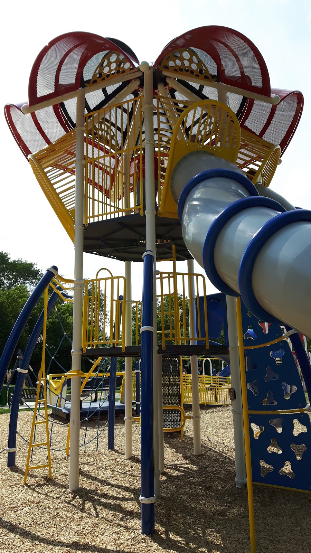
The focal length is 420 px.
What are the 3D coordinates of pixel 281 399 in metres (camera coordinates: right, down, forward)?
(1.76, 1.72, 5.88)

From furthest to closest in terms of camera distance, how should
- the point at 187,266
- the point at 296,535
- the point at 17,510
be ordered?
1. the point at 187,266
2. the point at 17,510
3. the point at 296,535

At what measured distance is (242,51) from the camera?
20.6ft

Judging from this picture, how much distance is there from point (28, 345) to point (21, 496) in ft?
8.99

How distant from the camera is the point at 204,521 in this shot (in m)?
4.77

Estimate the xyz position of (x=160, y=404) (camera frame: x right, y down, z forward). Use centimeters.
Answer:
(8, 200, 655)

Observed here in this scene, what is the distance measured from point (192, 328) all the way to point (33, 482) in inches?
144

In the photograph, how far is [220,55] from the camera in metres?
6.31

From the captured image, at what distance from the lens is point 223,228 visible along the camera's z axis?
2705 millimetres

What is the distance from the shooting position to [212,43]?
615cm

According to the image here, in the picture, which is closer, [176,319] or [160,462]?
[176,319]

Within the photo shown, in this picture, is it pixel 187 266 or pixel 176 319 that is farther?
pixel 187 266

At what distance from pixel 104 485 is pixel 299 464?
2839 mm

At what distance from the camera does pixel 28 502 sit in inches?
223

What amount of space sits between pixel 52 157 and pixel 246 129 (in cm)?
364

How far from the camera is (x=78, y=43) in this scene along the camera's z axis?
20.0 feet

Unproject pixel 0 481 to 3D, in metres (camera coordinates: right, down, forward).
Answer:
(-2.46, 3.26, 6.67)

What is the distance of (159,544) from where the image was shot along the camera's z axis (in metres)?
4.13

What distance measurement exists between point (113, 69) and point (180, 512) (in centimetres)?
618

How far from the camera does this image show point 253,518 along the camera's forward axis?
387 centimetres

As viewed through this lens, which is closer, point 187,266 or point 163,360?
point 187,266

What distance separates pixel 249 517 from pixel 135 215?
12.7ft

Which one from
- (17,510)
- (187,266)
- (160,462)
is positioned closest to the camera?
(17,510)
